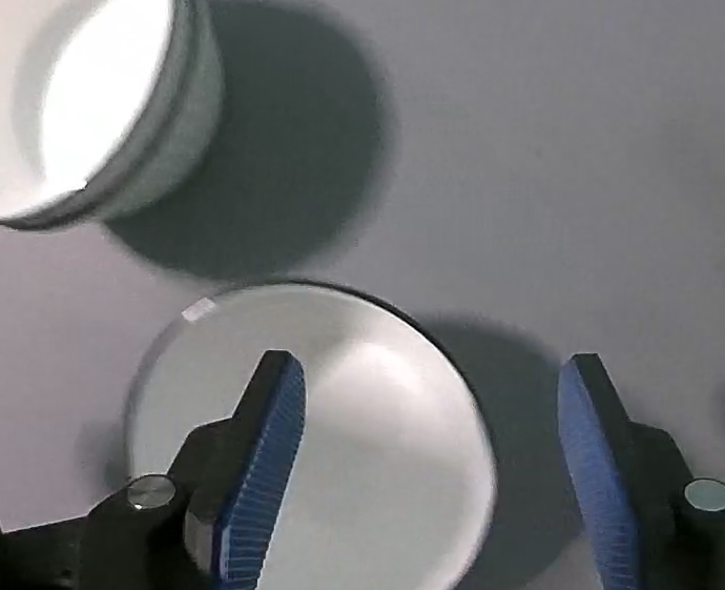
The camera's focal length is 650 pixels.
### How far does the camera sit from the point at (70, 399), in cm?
roughly 23.9cm

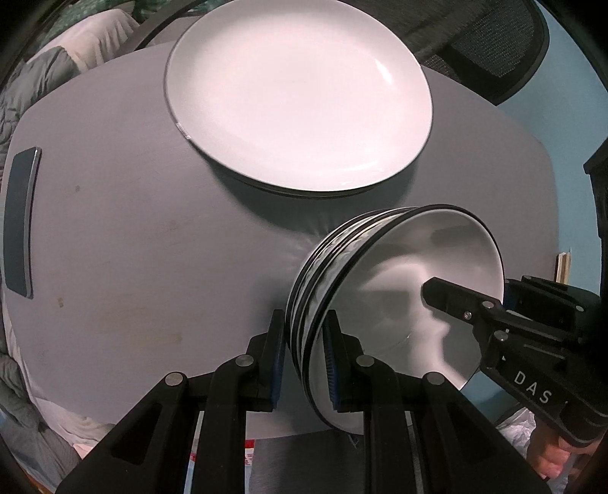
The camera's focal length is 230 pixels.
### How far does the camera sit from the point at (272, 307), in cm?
roughly 16.2cm

